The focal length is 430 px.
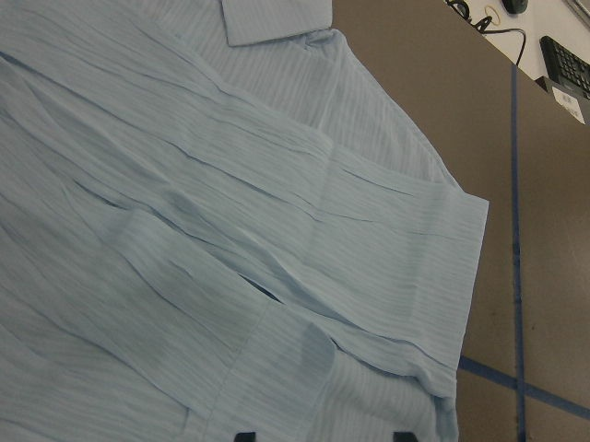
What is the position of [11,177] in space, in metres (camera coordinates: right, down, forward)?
(-0.135, -0.022, 0.204)

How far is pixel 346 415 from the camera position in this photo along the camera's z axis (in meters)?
0.258

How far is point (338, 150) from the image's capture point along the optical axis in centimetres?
32.8

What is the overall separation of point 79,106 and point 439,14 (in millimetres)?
414

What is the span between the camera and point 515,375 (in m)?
0.355

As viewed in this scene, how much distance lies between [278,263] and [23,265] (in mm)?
131

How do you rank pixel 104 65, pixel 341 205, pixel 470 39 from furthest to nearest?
1. pixel 470 39
2. pixel 341 205
3. pixel 104 65

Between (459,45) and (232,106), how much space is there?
1.071 feet

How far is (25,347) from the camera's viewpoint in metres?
0.185

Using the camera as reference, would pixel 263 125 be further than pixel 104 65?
Yes

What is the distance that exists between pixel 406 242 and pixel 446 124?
156 mm

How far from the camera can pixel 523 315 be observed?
388 millimetres

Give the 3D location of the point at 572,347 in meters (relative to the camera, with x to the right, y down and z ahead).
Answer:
(0.268, 0.120, 0.412)

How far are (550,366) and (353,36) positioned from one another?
347mm

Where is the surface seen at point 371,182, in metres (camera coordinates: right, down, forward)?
(0.060, -0.032, 0.337)

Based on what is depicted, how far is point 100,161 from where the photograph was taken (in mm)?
229

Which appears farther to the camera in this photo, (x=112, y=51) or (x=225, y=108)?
(x=225, y=108)

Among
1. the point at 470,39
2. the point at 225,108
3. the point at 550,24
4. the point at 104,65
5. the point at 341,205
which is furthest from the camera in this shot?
the point at 550,24

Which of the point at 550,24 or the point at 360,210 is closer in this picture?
the point at 360,210

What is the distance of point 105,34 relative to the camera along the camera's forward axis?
255mm

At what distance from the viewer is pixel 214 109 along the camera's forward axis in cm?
27.9

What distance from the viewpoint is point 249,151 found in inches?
11.13
